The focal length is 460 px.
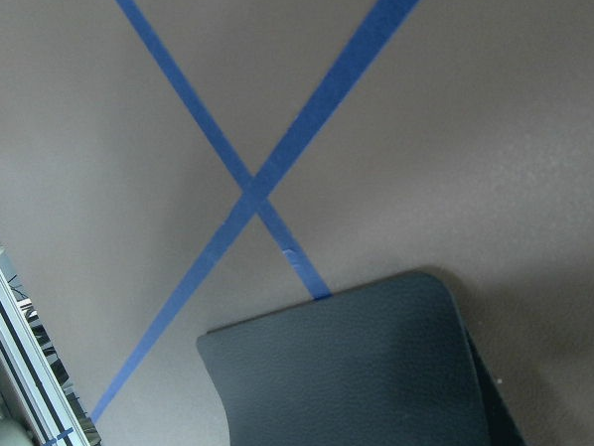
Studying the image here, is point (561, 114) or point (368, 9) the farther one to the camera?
point (368, 9)

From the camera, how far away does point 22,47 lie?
0.316 metres

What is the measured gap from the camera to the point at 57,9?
0.266m

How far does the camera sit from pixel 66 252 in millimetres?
377

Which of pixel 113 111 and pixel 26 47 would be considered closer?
pixel 113 111

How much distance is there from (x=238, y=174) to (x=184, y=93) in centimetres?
4.6

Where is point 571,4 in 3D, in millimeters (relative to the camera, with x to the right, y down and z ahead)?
(60, -48, 100)

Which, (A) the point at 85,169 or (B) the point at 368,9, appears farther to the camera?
(A) the point at 85,169

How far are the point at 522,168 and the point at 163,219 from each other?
18.7cm

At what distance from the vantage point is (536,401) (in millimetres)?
133

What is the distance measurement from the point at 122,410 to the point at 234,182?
0.967ft

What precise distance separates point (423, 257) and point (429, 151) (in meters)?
0.034

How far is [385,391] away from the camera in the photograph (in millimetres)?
165

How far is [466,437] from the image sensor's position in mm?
146

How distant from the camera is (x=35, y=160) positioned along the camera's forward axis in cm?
36.4

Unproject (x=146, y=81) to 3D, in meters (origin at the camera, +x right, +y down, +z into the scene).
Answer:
(-0.073, -0.068, 0.223)

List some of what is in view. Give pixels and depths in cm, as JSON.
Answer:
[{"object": "black mat", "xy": [362, 383], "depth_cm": 17.2}]

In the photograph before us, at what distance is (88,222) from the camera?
32.5 cm
